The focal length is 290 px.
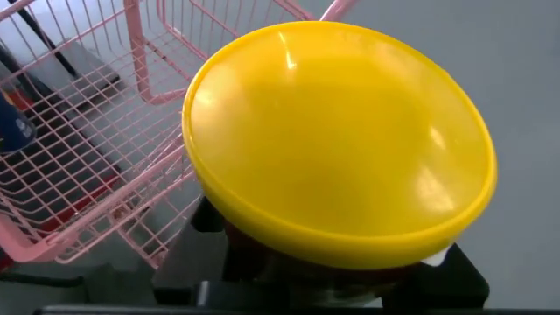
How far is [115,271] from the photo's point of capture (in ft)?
2.880

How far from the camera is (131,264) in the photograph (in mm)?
893

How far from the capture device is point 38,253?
11.88 inches
